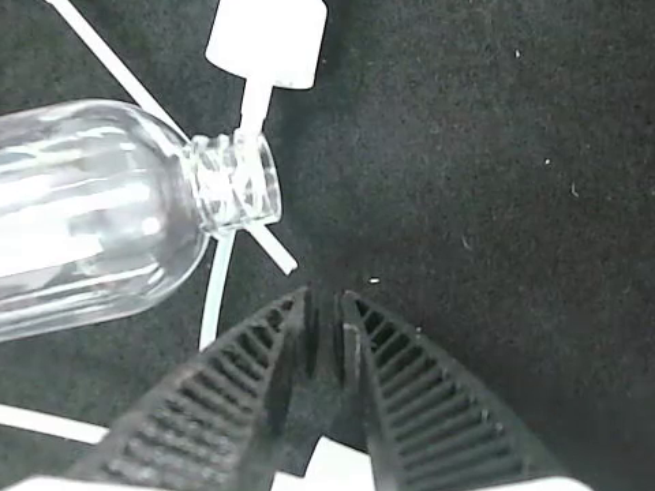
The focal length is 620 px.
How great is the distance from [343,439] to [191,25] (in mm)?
110

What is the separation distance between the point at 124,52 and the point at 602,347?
0.139m

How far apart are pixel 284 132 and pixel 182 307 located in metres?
0.052

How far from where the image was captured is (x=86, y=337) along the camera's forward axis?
0.166 meters

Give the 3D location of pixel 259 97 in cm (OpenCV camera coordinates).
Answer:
(-1.6, -3.6, 15.0)

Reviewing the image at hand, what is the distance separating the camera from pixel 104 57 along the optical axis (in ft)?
0.530

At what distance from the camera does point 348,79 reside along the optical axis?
0.155m

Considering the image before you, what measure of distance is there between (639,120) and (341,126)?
7.3 cm

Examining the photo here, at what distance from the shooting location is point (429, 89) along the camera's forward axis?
0.153 m

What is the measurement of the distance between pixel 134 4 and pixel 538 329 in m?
0.130

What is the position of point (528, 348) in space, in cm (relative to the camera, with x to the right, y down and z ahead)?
(4.9, 2.5, 15.0)

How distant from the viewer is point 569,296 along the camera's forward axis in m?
0.149

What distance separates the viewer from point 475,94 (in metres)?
0.151

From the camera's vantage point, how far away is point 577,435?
15.0cm

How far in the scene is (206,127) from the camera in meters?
0.156

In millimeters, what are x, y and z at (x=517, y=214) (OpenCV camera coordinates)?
(47, -8, 150)

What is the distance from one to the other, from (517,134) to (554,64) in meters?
0.019

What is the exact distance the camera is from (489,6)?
14.8 centimetres
